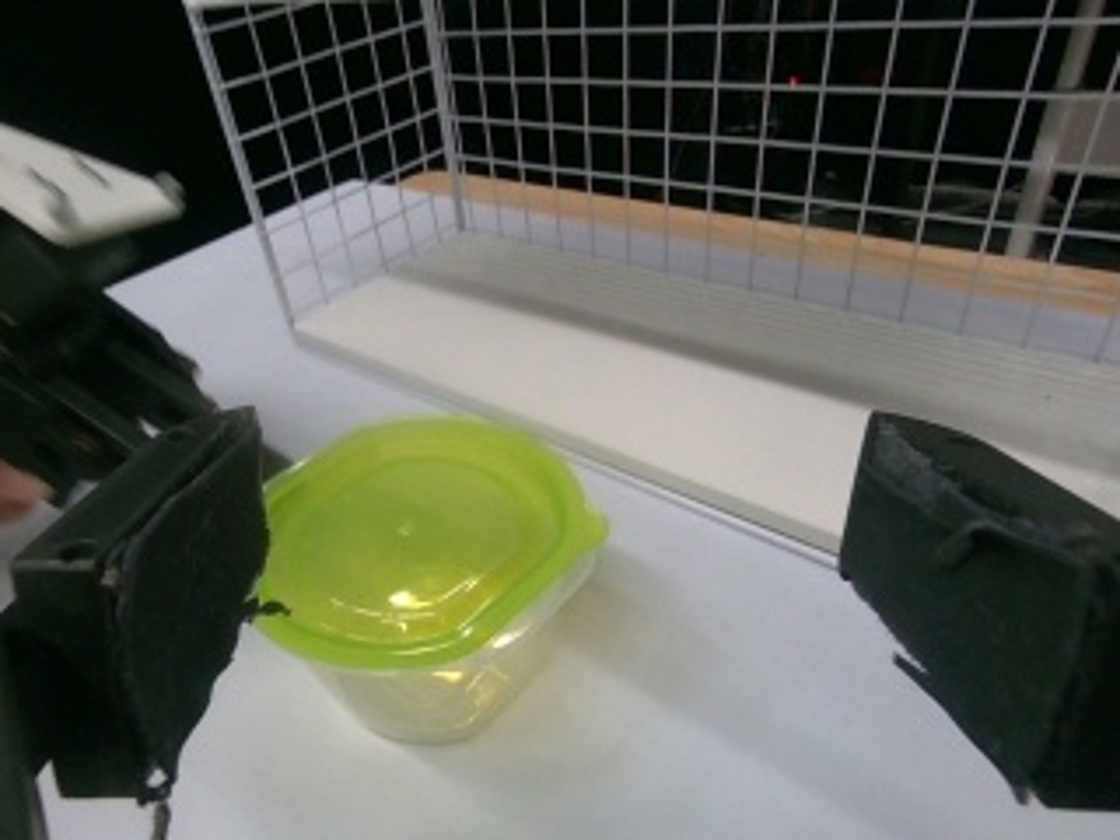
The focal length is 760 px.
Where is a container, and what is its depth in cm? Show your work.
Pixel: (435, 523)
Endpoints: (313, 455), (540, 663)
Apparent size = √((540 − 313)² + (663 − 455)²) = 308 px
Real size ≈ 10.3 cm
Distance from the camera = focal length × real size / apparent size = 760 × 10.3 / 308 = 25.4 cm
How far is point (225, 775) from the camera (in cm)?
23.7
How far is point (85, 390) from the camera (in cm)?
27.2
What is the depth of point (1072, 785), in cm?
6.6
